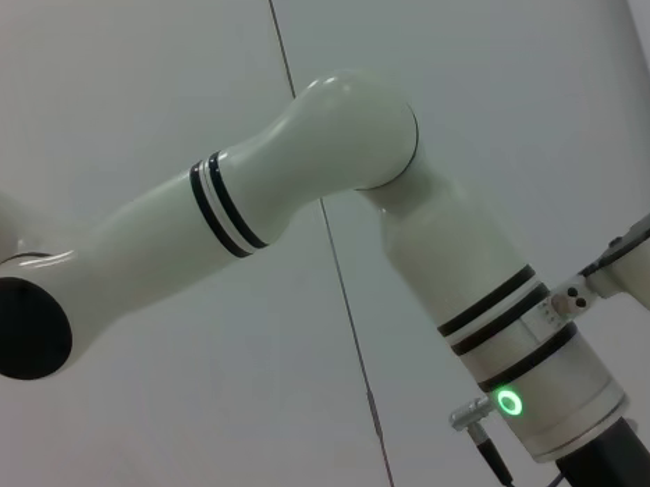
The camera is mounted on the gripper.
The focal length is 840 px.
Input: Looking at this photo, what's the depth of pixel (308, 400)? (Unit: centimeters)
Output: 82.4 centimeters.
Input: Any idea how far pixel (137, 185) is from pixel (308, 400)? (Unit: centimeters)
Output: 26.8 centimeters.
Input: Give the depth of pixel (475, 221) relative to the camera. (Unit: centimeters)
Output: 45.3 centimeters.
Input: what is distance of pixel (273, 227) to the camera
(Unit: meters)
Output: 0.449 meters.
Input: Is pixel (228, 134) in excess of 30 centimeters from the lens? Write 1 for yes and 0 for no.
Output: 1
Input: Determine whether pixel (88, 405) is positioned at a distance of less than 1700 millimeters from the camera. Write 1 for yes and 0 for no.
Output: 1
